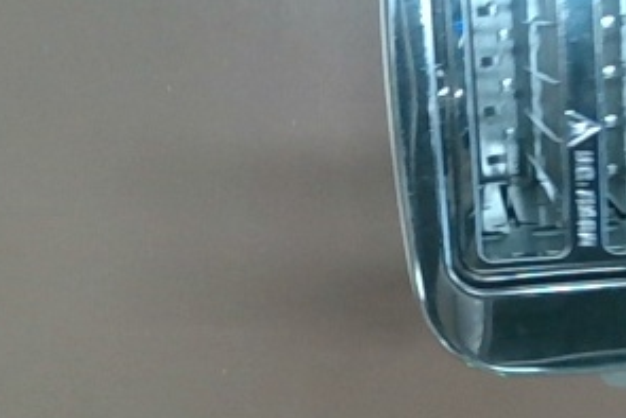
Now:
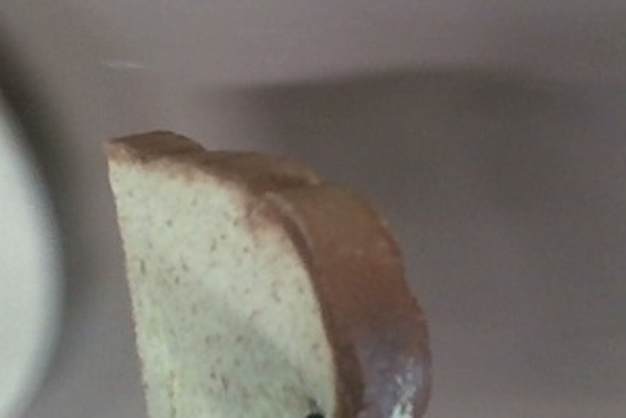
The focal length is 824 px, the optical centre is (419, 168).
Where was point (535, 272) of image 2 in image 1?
[180, 220]
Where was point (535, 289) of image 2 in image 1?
[181, 233]
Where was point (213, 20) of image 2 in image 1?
out of view
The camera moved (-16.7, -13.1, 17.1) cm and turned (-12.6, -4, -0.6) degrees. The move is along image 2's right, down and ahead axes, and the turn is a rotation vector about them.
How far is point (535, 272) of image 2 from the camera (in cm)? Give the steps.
Same point in image 1: (180, 220)
Lens distortion: small
With the camera's turn undone = (180, 220) rotated by (12.6, 4, 0.6) degrees = (240, 36)
Disparity in x = 240 − 535 = -295 px
Pixels from centre = 240 − 419 = -179 px
Depth = (focal length × move right − pixels from centre × move ahead) ÷ disparity = (824 × (-16.7) − (-179) × 17.1) ÷ (-295) = (-13760.8 − (-3060.9)) ÷ (-295) = -10699.9 ÷ (-295) = 36.3 cm
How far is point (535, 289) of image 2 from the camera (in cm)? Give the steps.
Same point in image 1: (181, 233)
Lens distortion: small
With the camera's turn undone = (181, 233) rotated by (12.6, 4, 0.6) degrees = (241, 49)
Disparity in x = 241 − 535 = -294 px
Pixels from centre = 241 − 419 = -178 px
Depth = (focal length × move right − pixels from centre × move ahead) ÷ disparity = (824 × (-16.7) − (-178) × 17.1) ÷ (-294) = (-13760.8 − (-3043.8)) ÷ (-294) = -10717 ÷ (-294) = 36.5 cm
